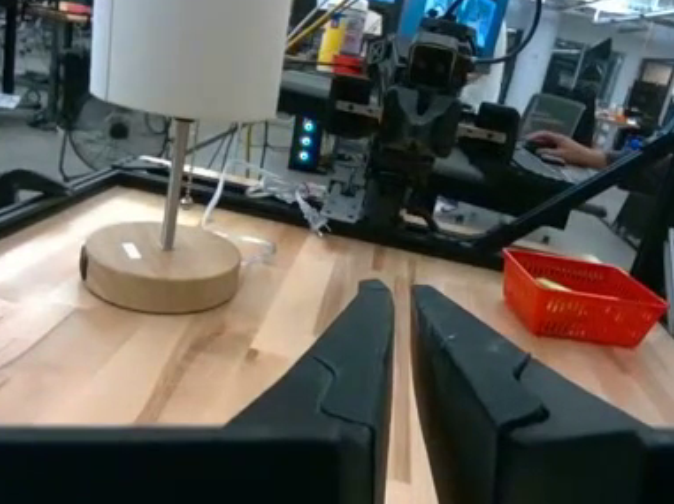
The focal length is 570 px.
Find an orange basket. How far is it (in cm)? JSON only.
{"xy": [575, 299], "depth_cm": 47.9}
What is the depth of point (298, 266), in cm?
50.9
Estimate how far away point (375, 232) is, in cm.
62.2
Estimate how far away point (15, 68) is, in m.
3.237
